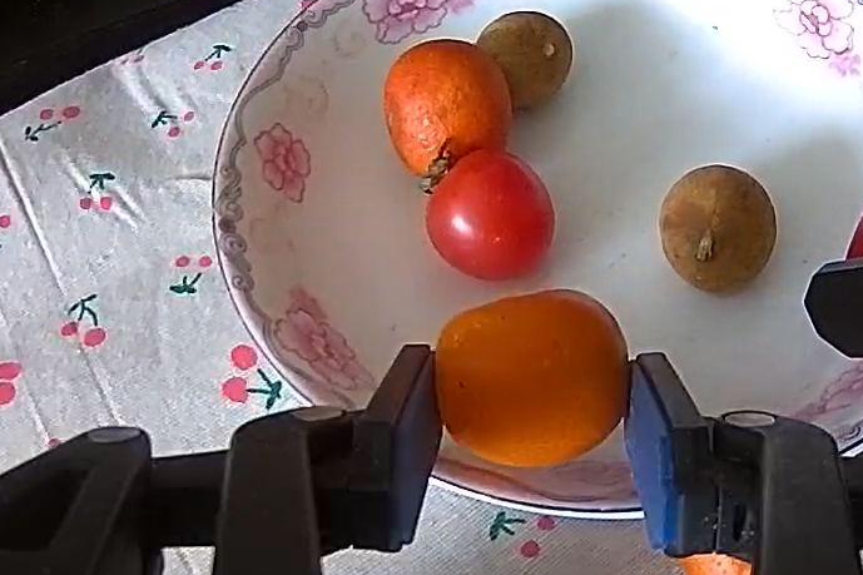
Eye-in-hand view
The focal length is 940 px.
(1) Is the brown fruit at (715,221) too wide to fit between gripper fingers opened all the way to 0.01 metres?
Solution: Yes
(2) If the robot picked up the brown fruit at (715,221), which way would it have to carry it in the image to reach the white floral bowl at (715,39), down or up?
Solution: Up
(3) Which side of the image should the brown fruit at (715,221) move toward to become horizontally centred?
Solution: Left
